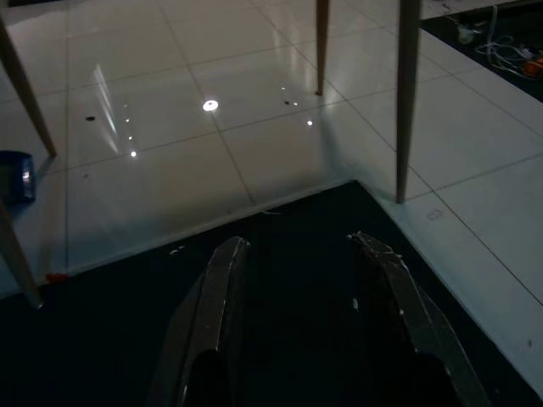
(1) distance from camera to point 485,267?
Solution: 90.1cm, roughly.
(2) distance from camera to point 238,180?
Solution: 109.2cm, roughly.
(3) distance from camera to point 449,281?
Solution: 87.6cm, roughly.
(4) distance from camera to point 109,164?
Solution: 114.1cm, roughly.
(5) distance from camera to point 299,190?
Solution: 106.3cm, roughly.
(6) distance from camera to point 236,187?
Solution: 107.0cm, roughly.
